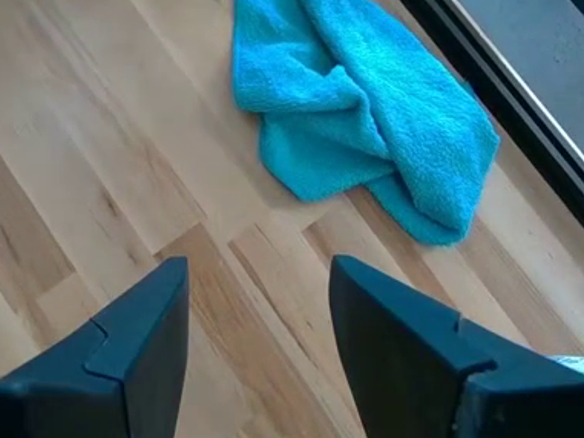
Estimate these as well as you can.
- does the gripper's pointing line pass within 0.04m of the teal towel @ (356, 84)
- No
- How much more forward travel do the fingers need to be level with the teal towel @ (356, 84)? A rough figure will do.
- 0.23m
